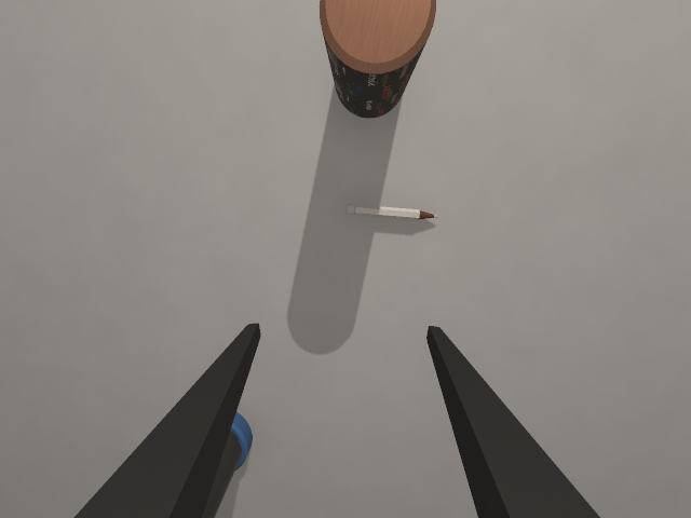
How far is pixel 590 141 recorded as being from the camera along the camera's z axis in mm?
289

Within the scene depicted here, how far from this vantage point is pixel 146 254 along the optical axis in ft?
1.09

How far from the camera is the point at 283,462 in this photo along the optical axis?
1.274 feet

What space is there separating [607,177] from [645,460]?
1.136 ft

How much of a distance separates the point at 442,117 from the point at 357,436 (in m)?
0.38

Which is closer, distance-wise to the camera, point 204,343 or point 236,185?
point 236,185

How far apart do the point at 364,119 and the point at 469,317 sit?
0.24 m

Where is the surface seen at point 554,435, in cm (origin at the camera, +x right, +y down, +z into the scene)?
(25.1, 21.2, 36.2)

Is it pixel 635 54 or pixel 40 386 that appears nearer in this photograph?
pixel 635 54

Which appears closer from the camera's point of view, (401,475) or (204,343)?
(204,343)

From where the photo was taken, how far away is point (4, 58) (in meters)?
0.29

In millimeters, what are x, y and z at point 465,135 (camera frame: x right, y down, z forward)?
(117, -120, 292)

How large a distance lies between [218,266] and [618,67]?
0.43m

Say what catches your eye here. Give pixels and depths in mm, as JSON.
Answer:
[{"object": "pencil", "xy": [388, 212], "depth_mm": 302}, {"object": "can", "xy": [374, 49], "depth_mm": 172}]

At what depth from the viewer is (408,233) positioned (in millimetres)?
316

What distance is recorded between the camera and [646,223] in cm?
30.3

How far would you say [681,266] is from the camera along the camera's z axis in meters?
0.31

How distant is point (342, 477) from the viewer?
38.9 centimetres
